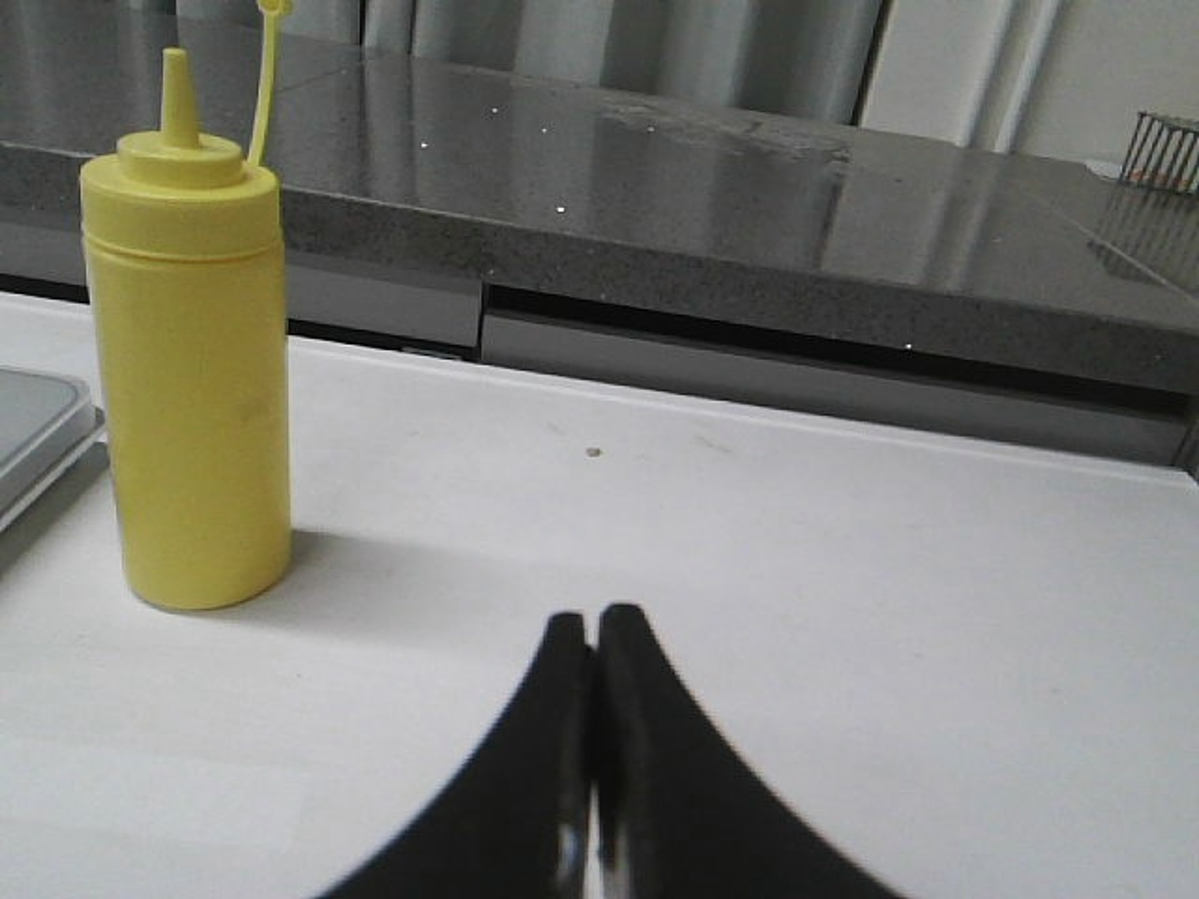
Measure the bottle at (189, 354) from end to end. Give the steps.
Actual span ≈ 19.8 cm
Edges: (170, 49), (205, 608)
Span in pixels = √((205 - 170)² + (608 - 49)²) = 560 px
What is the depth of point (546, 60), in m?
1.10
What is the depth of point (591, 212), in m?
0.59
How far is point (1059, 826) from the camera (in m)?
0.32
